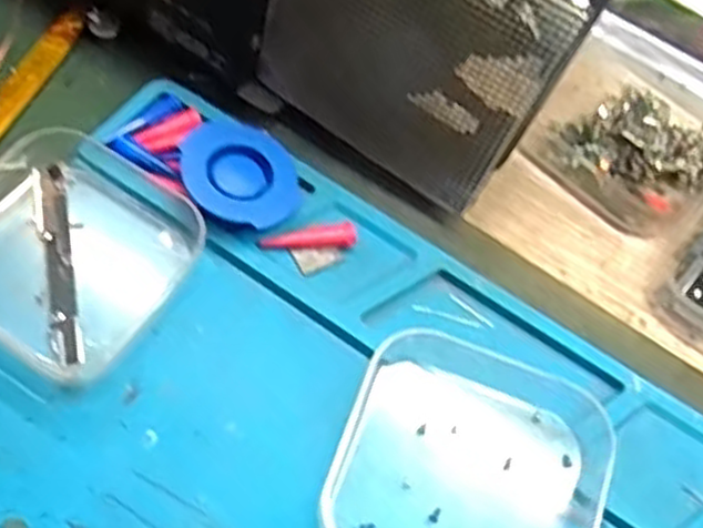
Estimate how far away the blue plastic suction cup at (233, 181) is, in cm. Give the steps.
Edge pixels: (179, 174), (297, 174)
True size ≈ 3.5 cm
Size in the image = 297 - 179 = 118 px
Focal length ≈ 840 px
Depth = focal length * true size / size in the image = 840 * 3.5 / 118 = 24.9 cm
